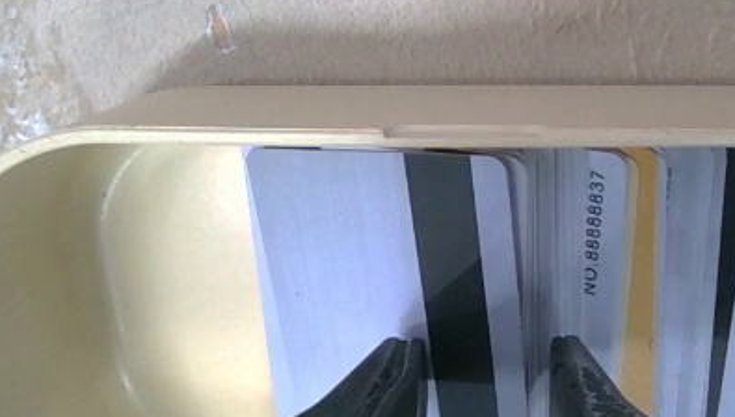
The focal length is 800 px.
Operator: What's the depth of the spot at pixel (681, 170) in this frame?
Options: 0.133 meters | 0.260 meters
Robot: 0.133 meters
Operator: Okay, how far behind the spot at pixel (490, 192) does the spot at pixel (103, 373) sit?
Options: 0.202 meters | 0.064 meters | 0.036 meters | 0.114 meters
Robot: 0.064 meters
Operator: Camera distance of the spot at pixel (722, 393)?
Options: 0.146 meters | 0.076 meters
Robot: 0.146 meters
